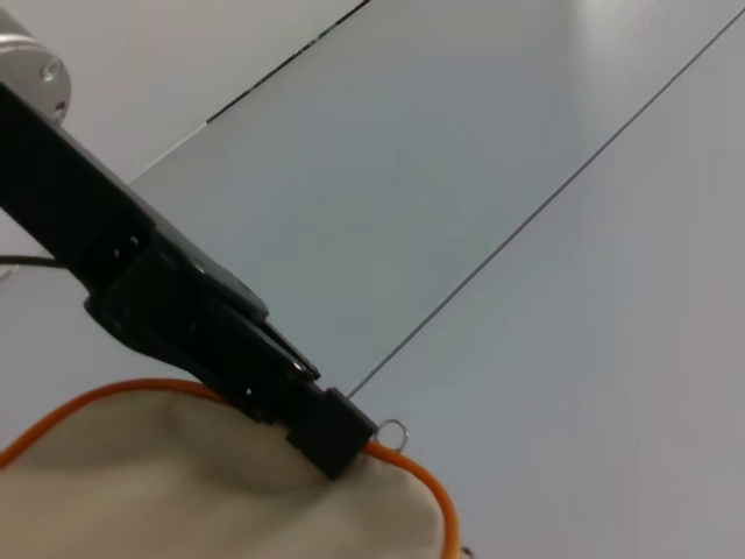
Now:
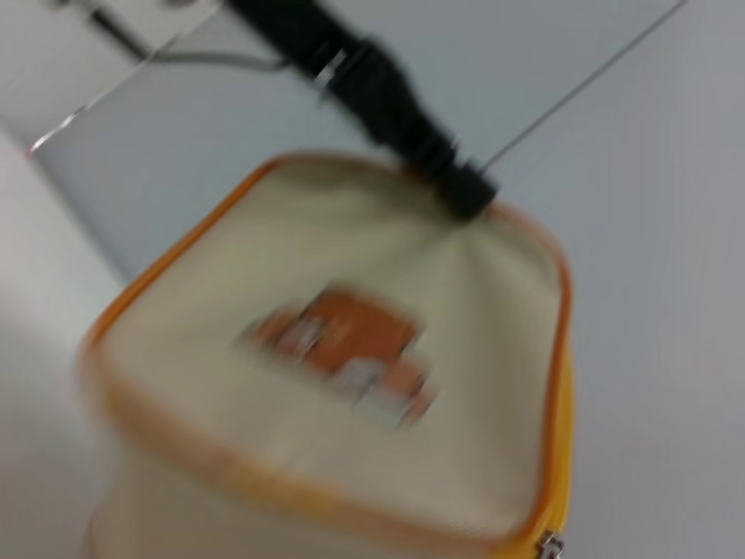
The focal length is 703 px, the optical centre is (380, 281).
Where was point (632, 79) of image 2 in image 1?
[565, 219]
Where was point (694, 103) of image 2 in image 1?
[631, 238]
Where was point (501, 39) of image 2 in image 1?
[428, 186]
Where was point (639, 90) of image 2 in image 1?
[573, 229]
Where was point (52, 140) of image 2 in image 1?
out of view
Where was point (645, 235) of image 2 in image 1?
[600, 382]
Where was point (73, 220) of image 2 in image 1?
out of view
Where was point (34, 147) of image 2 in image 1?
out of view
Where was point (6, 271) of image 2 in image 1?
out of view
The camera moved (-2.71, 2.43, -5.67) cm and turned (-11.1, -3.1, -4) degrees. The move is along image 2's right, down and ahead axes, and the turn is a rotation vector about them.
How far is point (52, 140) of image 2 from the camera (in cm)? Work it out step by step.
Same point in image 1: out of view, so can't triangulate
Depth ≈ 80.9 cm
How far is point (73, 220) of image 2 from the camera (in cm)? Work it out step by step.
Same point in image 1: out of view, so can't triangulate
Depth ≈ 75.5 cm
